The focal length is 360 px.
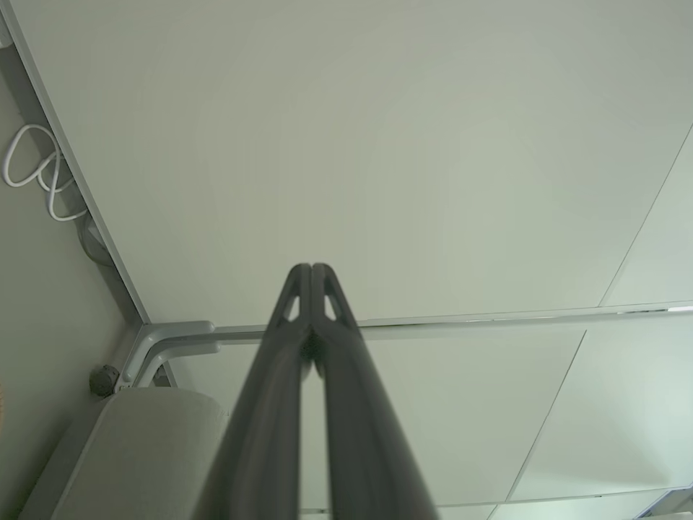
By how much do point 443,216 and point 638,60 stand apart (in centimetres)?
41.7

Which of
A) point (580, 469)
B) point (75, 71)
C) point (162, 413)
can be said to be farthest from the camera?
point (580, 469)

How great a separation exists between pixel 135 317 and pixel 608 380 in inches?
54.71

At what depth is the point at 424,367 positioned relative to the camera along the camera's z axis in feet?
3.343

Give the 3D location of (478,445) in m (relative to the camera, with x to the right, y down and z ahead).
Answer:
(0.464, 0.652, 1.268)

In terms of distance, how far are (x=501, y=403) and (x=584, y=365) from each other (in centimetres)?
26.1

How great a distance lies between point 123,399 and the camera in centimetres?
67.6

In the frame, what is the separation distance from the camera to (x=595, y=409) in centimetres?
118.5

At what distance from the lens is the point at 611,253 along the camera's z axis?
0.837m

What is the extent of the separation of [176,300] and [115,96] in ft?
1.534

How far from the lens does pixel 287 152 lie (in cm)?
64.4

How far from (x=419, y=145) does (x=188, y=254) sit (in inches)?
21.06

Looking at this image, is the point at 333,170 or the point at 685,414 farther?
the point at 685,414

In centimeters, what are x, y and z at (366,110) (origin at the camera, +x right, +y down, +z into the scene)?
(3.6, -26.3, 61.4)

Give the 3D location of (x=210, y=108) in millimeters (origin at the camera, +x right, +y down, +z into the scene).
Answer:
(-236, -264, 587)

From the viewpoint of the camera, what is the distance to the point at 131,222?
27.66 inches

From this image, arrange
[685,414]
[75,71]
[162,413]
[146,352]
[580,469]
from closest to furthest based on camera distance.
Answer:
[75,71] < [162,413] < [146,352] < [685,414] < [580,469]

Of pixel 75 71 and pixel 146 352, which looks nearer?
pixel 75 71

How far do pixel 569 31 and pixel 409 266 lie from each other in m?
0.510

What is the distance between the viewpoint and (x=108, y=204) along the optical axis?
2.216 ft

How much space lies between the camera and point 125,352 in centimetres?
86.3

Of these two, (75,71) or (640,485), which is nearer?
(75,71)

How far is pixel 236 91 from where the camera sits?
1.887 ft
